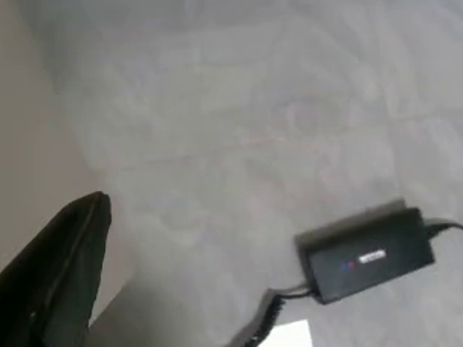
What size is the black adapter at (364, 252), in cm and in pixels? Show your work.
Physical span ~ 20.3 cm
Opposite edges: (306, 272), (425, 233)
Span in the image = sqrt((425 - 306)**2 + (272 - 233)**2) = 125 px
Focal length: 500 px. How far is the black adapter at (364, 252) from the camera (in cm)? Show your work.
Distance = focal length * physical span / span in the image = 500 * 20.3 / 125 = 81.2 cm
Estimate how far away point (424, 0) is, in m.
0.836
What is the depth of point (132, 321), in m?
0.770
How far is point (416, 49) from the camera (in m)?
0.839
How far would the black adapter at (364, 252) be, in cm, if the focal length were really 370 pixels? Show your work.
Distance = focal length * physical span / span in the image = 370 * 20.3 / 125 = 60.1 cm
